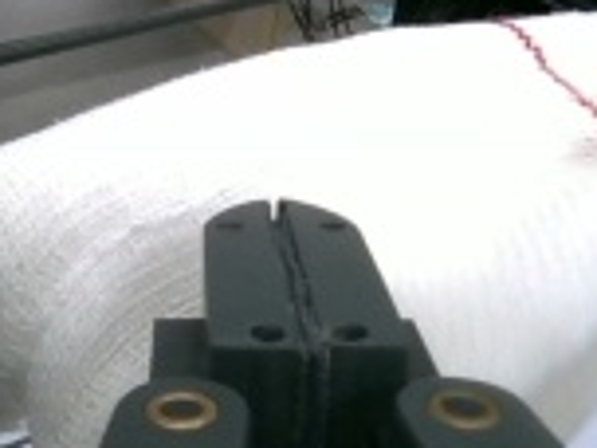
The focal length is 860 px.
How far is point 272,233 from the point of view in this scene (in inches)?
3.82

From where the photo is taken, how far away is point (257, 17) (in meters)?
1.82

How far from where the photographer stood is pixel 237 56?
190.5 cm

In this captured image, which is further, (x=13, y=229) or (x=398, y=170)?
(x=398, y=170)

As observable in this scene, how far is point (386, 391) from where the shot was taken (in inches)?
3.06

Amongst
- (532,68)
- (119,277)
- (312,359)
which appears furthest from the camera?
(532,68)

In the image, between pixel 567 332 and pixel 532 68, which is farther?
pixel 532 68

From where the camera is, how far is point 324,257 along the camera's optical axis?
3.61 inches

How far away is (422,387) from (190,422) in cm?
2.0

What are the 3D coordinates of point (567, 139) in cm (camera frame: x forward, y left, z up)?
(14.4, -4.3, 1.4)

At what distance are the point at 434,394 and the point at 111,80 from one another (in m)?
1.78

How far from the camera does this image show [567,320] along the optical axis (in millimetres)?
124

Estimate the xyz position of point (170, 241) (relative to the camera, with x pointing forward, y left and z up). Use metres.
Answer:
(0.101, 0.015, -0.002)

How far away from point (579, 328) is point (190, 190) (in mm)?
59

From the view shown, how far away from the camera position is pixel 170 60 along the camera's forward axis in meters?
1.86

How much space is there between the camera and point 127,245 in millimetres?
100

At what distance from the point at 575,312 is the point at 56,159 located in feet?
0.24
